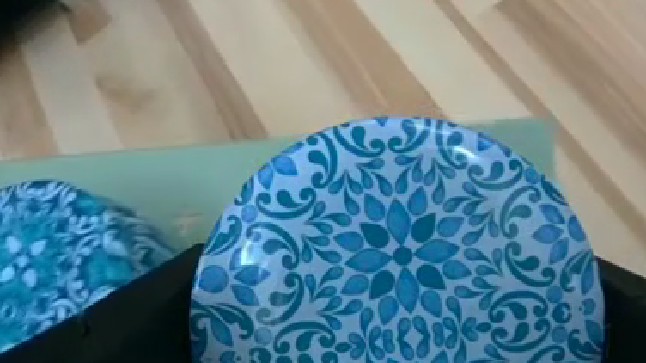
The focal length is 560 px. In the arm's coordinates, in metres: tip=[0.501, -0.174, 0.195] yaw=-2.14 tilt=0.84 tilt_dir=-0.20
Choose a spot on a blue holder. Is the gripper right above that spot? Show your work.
Blue holder: at (399, 241)
Going straight down, the gripper lands at: (385, 274)
Gap right in the image: about 0.010 m
Gap up in the image: about -0.003 m
Image right, in the arm's axes = (cos(yaw), sin(yaw)) = (cos(-2.14), sin(-2.14)) = (-0.539, -0.842)
Image up, in the arm's axes = (-sin(yaw), cos(yaw)) = (0.842, -0.539)
Move = gap right * image right + gap up * image up = 0.010 * (-0.539, -0.842) + (-0.003) * (0.842, -0.539) = (-0.008, -0.007) m
Goal = tip + move = (0.501, -0.174) + (-0.008, -0.007) = (0.493, -0.181) m
Distance to move = sqrt((-0.008)^2 + (-0.007)^2) = 0.011 m
Lined up (within 0.02 m)? 0.011 < 0.02, so yes
